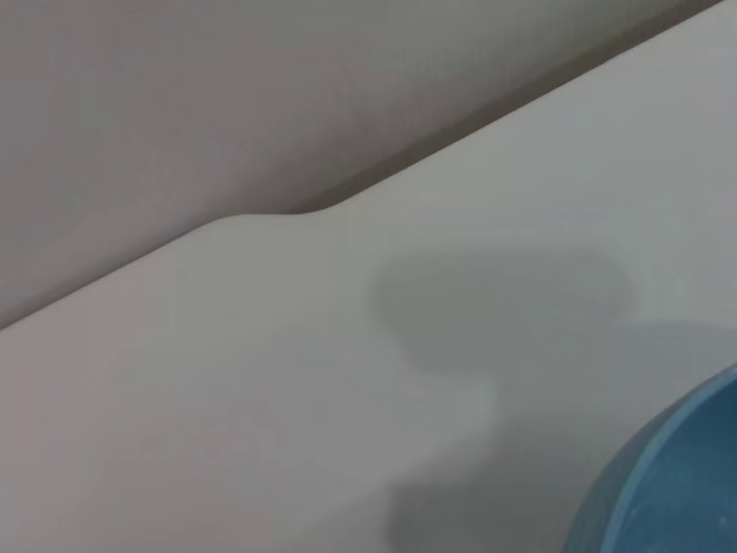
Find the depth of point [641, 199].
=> Approximately 33.3 centimeters.
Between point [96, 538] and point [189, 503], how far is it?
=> Approximately 4.1 centimeters.
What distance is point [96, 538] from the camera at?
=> Approximately 31.9 centimeters.
